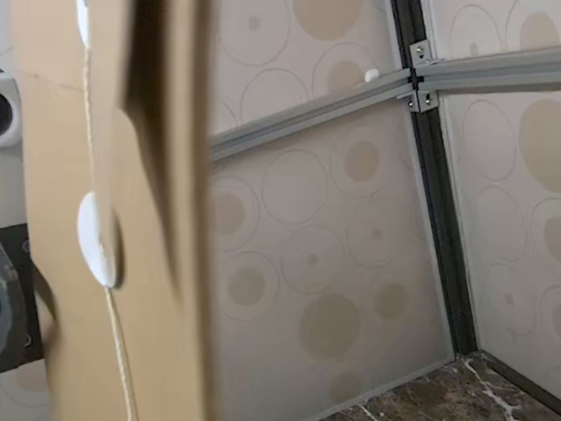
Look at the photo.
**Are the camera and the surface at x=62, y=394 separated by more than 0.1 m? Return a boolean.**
True

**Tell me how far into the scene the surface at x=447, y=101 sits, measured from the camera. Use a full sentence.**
The camera sees the surface at x=447, y=101 at a depth of 0.864 m.

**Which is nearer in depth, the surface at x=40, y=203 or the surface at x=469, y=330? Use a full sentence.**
When the surface at x=40, y=203 and the surface at x=469, y=330 are compared by distance to the camera, the closer is the surface at x=40, y=203.

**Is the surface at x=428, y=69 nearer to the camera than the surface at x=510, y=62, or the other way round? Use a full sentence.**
Of the surface at x=510, y=62 and the surface at x=428, y=69, the camera is closer to the surface at x=510, y=62.

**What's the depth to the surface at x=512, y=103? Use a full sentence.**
Looking through the camera, the surface at x=512, y=103 is about 0.744 m away.

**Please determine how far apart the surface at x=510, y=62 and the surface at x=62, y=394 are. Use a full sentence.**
A straight line from the surface at x=510, y=62 to the surface at x=62, y=394 would be 0.613 m long.

